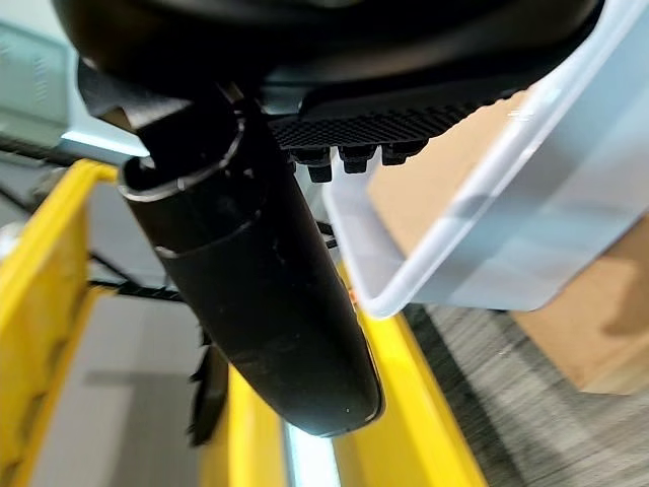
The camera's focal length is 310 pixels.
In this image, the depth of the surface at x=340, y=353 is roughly 3 in.
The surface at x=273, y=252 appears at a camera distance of 2 in.
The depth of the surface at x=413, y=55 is 2 in.
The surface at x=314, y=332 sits 3 in from the camera.
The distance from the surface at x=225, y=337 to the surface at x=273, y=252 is 1 in.
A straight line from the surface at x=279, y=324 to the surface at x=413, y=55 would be 2 in long.
